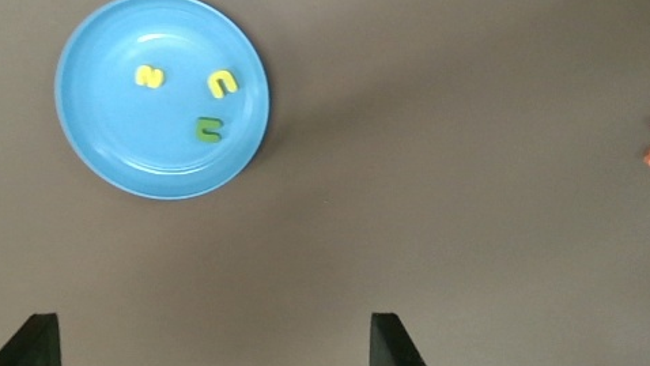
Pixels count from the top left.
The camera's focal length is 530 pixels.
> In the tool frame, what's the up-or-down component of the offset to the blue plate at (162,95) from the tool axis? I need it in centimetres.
up: 6.1 centimetres
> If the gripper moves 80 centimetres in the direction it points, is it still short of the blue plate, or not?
no
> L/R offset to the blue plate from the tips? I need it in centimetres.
left: 7.4 centimetres
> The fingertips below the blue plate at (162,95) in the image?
yes
